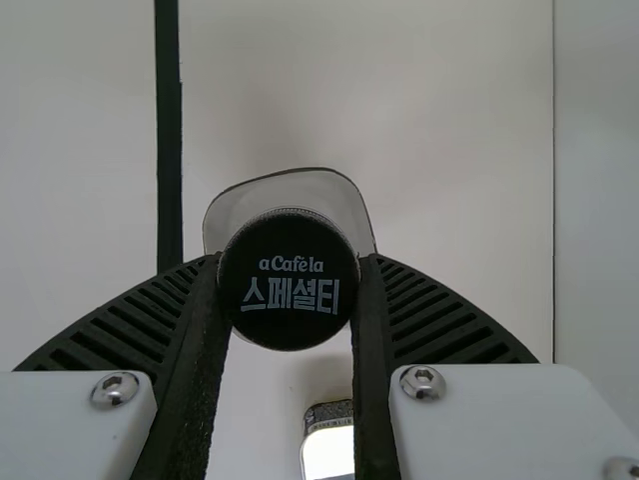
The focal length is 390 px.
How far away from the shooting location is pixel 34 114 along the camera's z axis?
295mm

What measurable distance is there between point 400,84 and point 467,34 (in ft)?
0.23

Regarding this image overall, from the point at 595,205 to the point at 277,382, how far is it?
27.4 centimetres

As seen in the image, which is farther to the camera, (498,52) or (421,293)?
(498,52)

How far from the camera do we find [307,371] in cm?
31.0

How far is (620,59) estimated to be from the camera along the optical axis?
0.26m

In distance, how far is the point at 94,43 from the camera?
0.976 feet

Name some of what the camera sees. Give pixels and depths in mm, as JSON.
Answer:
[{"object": "black cap", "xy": [290, 324], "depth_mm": 107}]

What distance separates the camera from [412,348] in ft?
0.27

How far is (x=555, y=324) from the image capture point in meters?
0.33

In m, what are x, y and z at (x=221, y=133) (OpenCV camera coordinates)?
(-0.077, -0.082, 0.304)

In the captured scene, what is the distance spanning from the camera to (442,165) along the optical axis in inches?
12.41

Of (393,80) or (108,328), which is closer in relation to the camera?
(108,328)

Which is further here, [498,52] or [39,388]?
[498,52]

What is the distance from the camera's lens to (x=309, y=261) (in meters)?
0.10

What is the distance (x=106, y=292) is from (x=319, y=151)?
0.649 ft

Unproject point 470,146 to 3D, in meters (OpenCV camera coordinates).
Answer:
(0.122, -0.075, 0.316)
